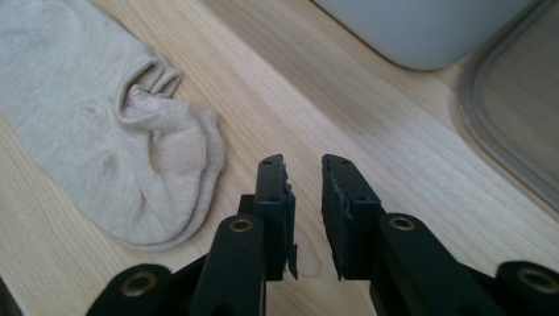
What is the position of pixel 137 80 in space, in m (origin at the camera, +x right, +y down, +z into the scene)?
(-0.079, -0.043, 0.160)

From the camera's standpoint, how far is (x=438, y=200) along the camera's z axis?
0.451 feet

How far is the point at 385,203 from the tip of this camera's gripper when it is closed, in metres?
0.053

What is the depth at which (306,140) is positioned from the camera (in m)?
0.149

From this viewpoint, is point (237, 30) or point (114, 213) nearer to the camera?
point (114, 213)

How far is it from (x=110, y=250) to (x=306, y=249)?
0.321 feet

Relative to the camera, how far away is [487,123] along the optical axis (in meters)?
0.143

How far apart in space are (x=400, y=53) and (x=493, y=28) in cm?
3.7

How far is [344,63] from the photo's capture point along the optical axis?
6.18 inches

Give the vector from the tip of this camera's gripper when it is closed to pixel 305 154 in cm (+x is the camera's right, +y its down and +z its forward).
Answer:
(0.5, -0.8, 3.5)

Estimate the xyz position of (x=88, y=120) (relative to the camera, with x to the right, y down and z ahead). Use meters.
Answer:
(-0.106, -0.021, 0.160)

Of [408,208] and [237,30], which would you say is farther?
[237,30]

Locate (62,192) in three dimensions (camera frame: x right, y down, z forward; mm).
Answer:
(-115, 19, 151)

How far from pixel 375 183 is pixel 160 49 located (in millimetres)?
143

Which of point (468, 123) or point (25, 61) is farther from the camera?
point (25, 61)

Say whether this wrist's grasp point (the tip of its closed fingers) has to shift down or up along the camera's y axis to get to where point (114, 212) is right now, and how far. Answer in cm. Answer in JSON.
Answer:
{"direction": "down", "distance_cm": 2.1}

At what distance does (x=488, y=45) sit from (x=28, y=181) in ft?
0.845

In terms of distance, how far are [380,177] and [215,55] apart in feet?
0.368

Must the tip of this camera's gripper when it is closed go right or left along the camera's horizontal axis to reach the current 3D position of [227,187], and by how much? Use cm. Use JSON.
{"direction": "left", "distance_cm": 3.5}

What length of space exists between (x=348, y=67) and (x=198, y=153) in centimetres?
9.3

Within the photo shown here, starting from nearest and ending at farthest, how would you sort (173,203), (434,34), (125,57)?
(434,34)
(173,203)
(125,57)

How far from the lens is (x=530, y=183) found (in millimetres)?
135

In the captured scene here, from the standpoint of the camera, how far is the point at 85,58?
169 millimetres

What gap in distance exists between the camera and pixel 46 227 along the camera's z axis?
147 mm

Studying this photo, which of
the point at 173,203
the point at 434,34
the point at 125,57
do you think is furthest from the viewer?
the point at 125,57

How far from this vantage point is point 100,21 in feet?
0.573

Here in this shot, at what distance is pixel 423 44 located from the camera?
5.05 inches
